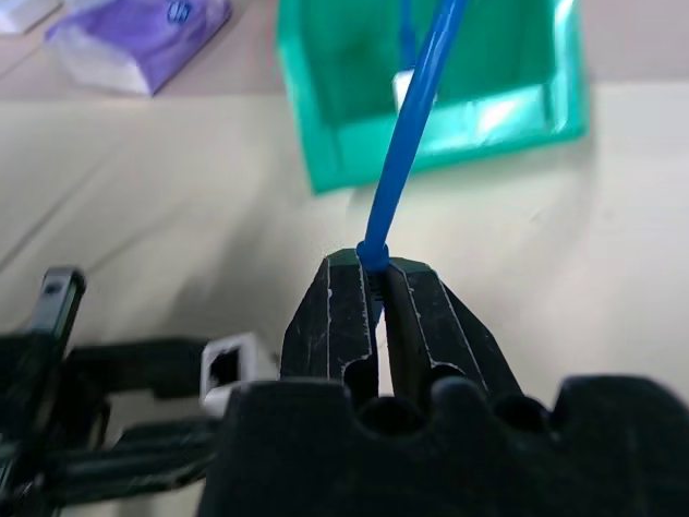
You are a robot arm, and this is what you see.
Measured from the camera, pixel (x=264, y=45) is 34.1 centimeters away.
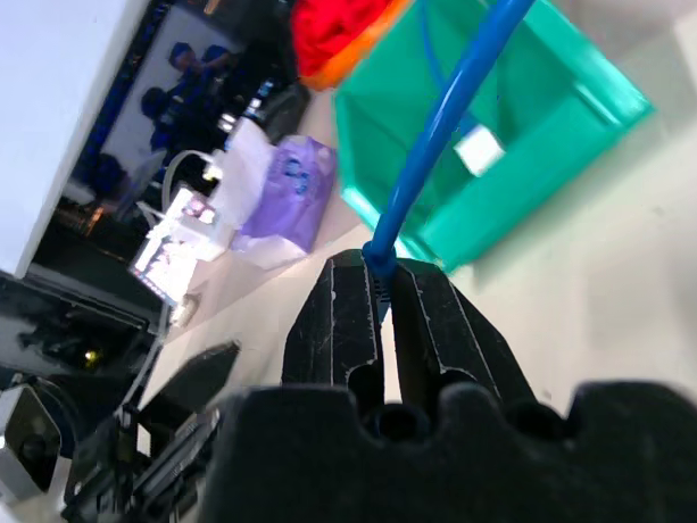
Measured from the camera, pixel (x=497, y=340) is 7.6 centimeters away.
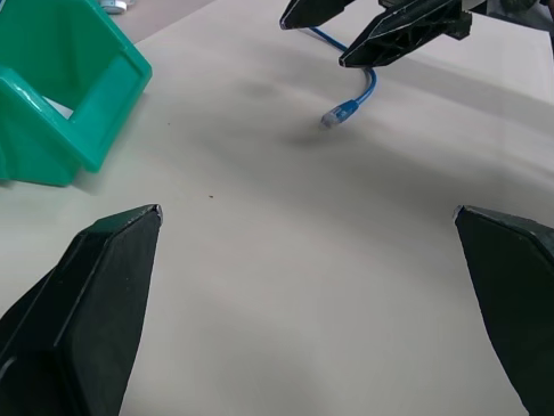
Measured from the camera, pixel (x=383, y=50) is 26.0 centimeters away.
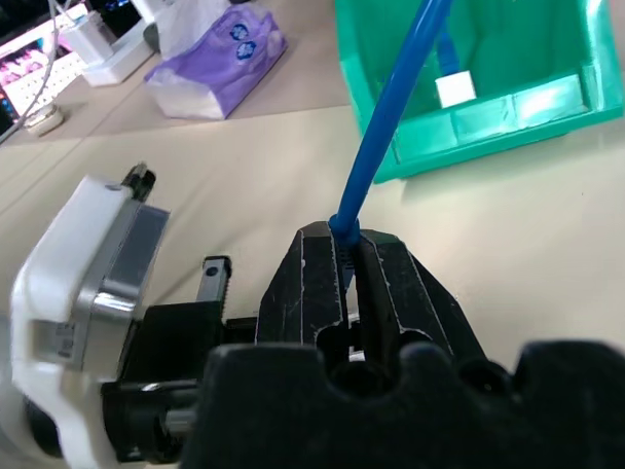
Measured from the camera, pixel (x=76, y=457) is 12.2 centimeters away.
